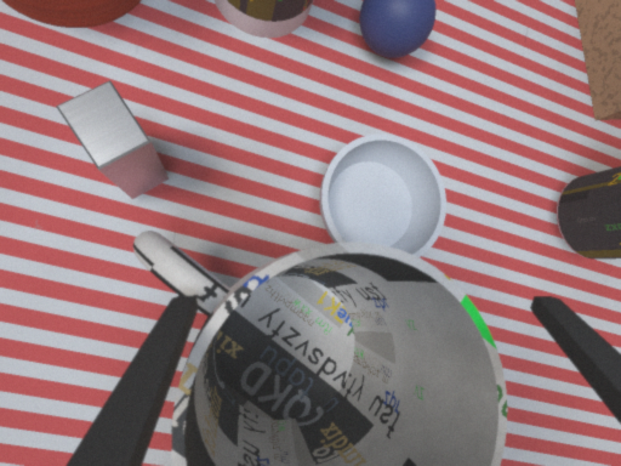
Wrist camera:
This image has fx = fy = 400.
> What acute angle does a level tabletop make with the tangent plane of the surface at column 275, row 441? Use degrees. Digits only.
82
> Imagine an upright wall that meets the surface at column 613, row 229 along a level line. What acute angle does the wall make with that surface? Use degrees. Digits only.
0
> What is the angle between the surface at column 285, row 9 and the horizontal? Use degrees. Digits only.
90
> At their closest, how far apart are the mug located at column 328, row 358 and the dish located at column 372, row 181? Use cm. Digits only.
1
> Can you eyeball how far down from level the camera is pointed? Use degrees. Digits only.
75
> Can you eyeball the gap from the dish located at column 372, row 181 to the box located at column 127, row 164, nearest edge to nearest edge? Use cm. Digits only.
7
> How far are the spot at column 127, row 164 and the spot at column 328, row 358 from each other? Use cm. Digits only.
13
